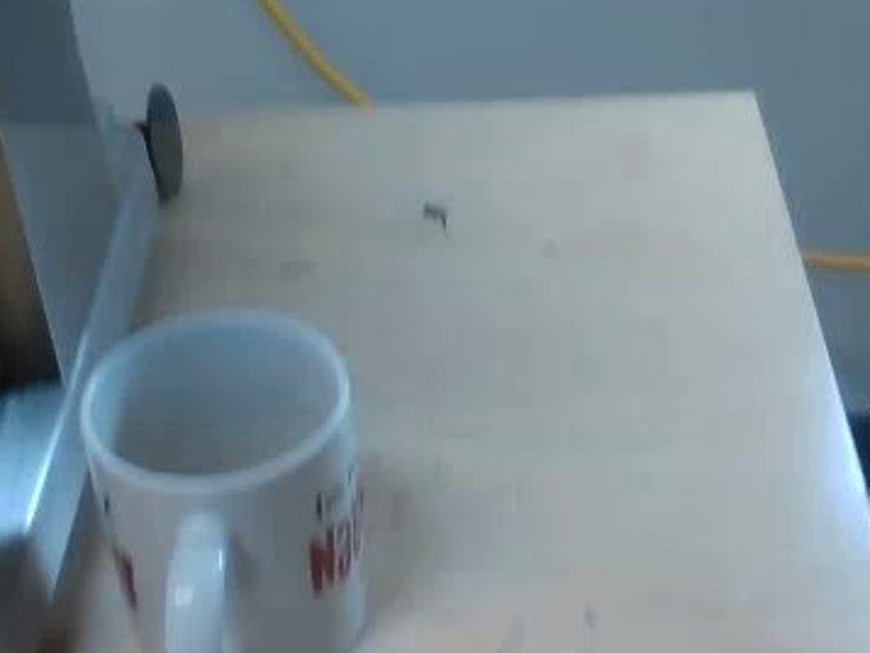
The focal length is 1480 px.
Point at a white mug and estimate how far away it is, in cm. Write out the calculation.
Position in the image: (220, 442)
Opposite edges: (112, 555), (360, 503)
Size in pixels = sqrt((360 - 112)**2 + (555 - 503)**2) = 253 px
True size ~ 7.8 cm
Distance from the camera = focal length * true size / size in pixels = 1480 * 7.8 / 253 = 45.6 cm
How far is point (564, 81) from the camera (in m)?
1.27
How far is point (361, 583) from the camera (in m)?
0.50
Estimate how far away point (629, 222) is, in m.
0.68
